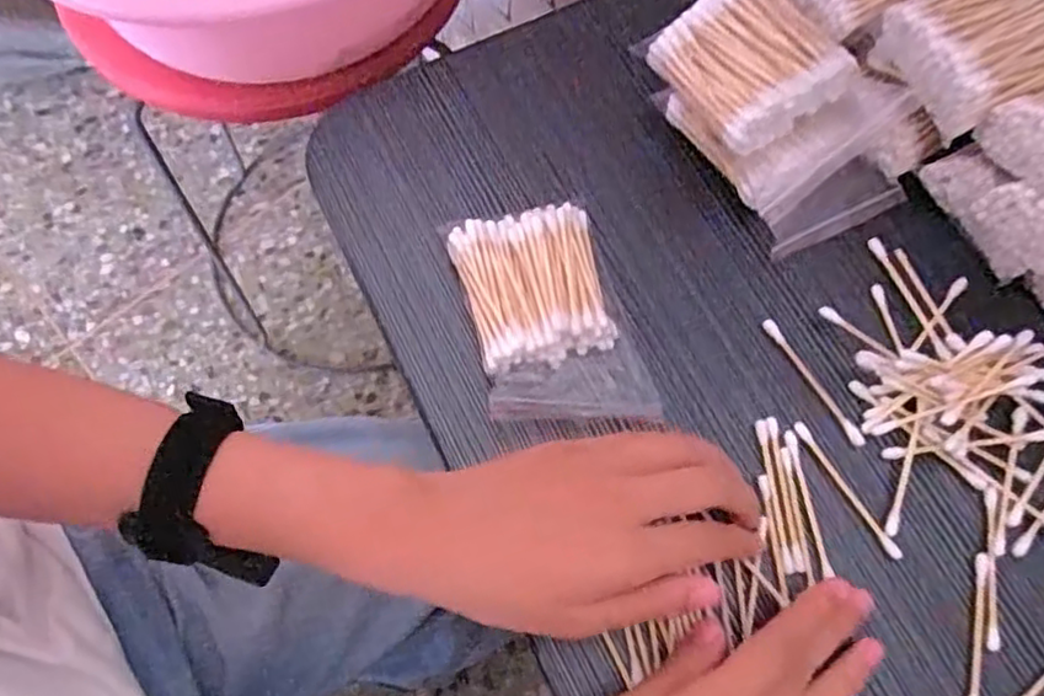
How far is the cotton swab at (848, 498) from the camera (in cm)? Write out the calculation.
Opposite edges: (794, 424), (899, 560)
Real size ≈ 7.6 cm
Apparent size = √((899 − 794)² + (560 − 424)²) = 172 px
Focal length ≈ 750 px
Depth = focal length × real size / apparent size = 750 × 7.6 / 172 = 33.1 cm
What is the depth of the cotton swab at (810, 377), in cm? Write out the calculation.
Opposite edges: (764, 319), (862, 446)
Real size ≈ 7.4 cm
Apparent size = √((862 − 764)² + (446 − 319)²) = 160 px
Depth = focal length × real size / apparent size = 750 × 7.4 / 160 = 34.7 cm
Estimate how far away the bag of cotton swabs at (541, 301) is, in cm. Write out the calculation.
Opposite edges: (527, 210), (582, 424)
Real size ≈ 10.5 cm
Apparent size = √((582 − 527)² + (424 − 210)²) = 221 px
Depth = focal length × real size / apparent size = 750 × 10.5 / 221 = 35.6 cm
